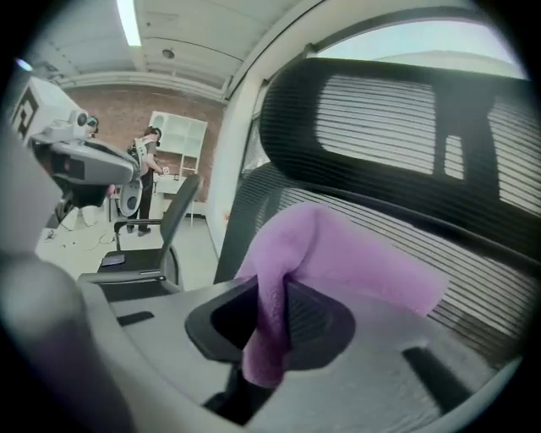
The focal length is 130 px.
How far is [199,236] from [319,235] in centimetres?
201.6

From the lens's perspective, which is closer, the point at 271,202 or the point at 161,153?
the point at 271,202

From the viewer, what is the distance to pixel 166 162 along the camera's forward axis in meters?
1.844

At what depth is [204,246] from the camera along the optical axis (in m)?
1.545

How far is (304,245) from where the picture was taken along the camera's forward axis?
108mm

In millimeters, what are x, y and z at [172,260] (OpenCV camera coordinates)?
(-581, 280, 611)

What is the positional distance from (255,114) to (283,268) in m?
2.013

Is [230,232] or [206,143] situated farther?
[206,143]

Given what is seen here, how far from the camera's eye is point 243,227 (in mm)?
207

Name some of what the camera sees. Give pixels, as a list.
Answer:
- striped mesh (482, 278)
- headrest (397, 111)
- cloth (338, 262)
- person (150, 168)

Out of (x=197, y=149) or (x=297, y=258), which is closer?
(x=297, y=258)

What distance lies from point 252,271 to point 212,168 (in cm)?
272.8

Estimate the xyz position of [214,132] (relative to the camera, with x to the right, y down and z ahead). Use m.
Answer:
(-1.195, -1.656, 2.256)

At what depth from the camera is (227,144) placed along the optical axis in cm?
153.1

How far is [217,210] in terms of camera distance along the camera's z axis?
5.652 feet

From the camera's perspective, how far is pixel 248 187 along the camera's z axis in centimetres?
20.5

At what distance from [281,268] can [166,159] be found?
109.11 inches

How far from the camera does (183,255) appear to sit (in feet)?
4.113
